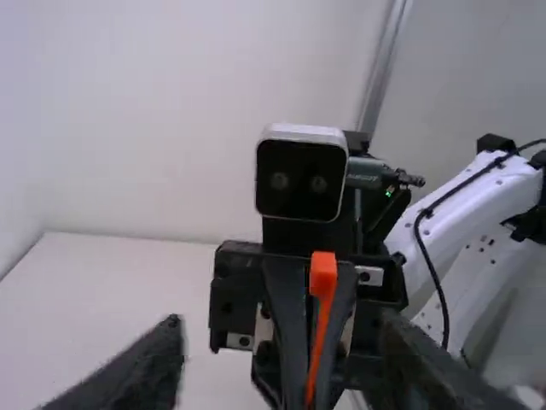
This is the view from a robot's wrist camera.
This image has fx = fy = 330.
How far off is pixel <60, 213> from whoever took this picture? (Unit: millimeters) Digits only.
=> 876
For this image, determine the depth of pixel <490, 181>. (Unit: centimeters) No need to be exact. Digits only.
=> 34
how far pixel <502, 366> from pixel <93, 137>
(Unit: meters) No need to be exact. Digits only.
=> 1.51
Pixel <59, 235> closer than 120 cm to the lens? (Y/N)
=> Y.
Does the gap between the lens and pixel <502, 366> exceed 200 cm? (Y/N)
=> N.
